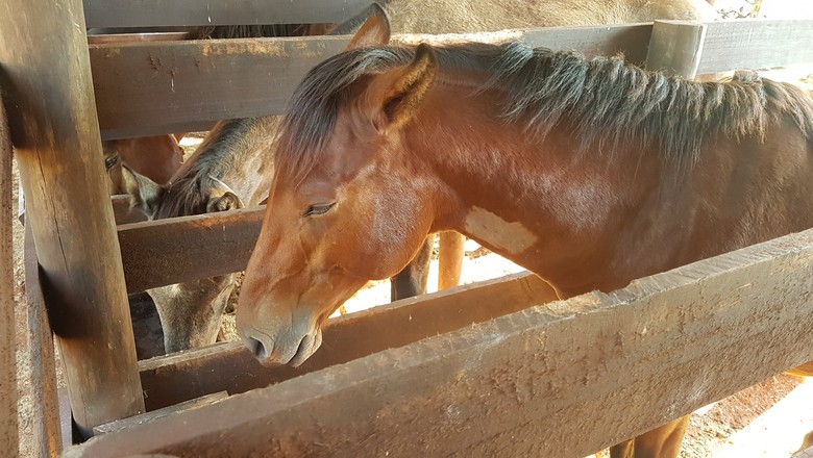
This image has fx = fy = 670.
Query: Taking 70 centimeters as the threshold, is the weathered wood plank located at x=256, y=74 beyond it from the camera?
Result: yes
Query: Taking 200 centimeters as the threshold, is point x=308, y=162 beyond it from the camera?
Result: no
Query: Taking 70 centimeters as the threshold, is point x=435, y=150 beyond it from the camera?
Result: yes
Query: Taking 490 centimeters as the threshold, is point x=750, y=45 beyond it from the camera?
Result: no
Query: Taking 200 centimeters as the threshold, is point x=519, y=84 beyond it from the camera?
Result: no
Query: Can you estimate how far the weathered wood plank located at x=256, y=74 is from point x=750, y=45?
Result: Estimated: 1.468 meters.
